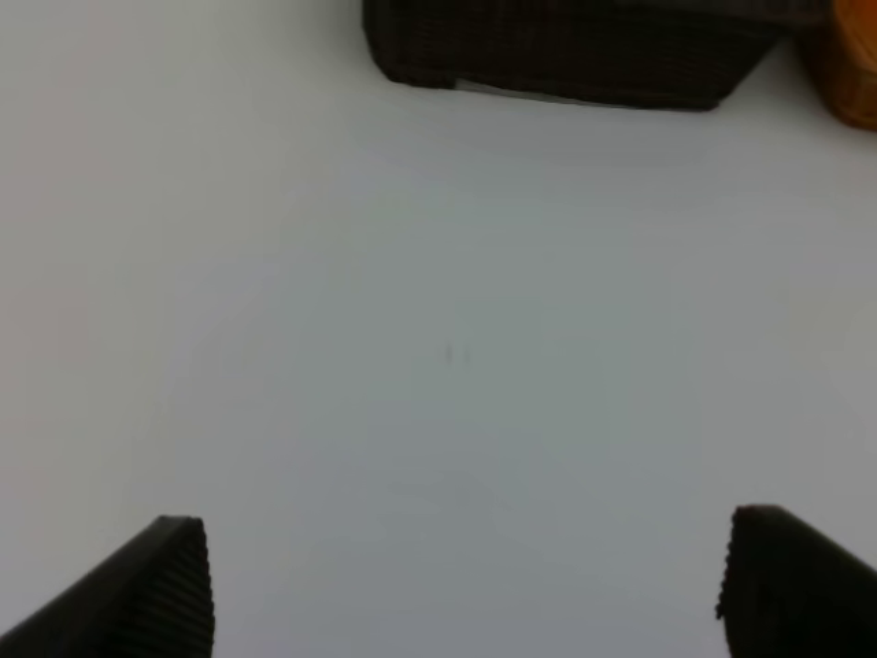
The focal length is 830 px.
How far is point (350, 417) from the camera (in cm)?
40.2
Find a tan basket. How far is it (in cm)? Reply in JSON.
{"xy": [848, 70], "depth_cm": 55.4}
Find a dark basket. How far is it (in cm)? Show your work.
Position in the image: (576, 56)
Endpoints: (372, 55), (765, 55)
Size in pixels = 765 − 372 = 393 px
True size ≈ 23.7 cm
Distance from the camera = focal length × true size ÷ size in pixels = 830 × 23.7 ÷ 393 = 50.1 cm
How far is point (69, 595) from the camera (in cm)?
9.7
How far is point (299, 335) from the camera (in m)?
0.421
